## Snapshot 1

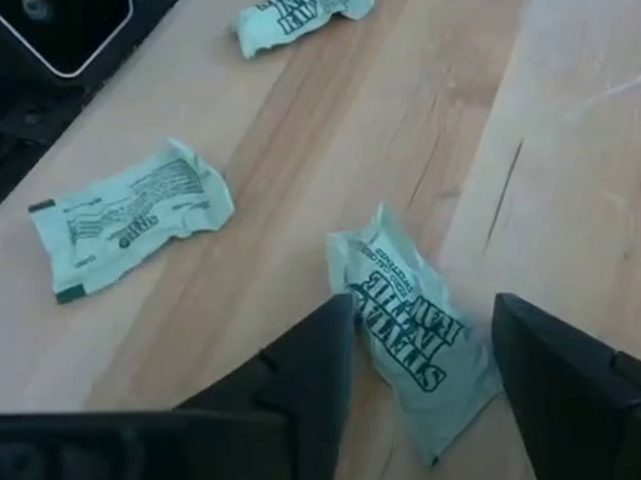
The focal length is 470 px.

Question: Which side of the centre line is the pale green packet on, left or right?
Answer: right

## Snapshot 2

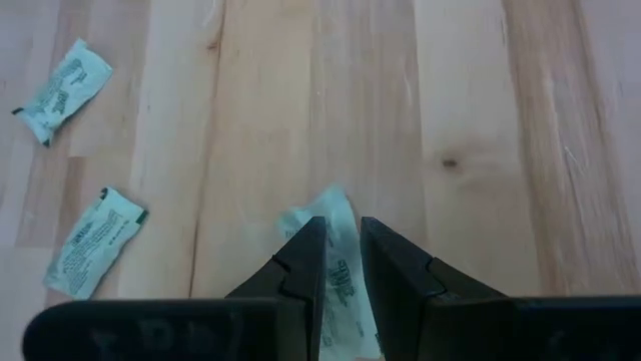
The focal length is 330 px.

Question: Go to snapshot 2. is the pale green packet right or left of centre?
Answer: left

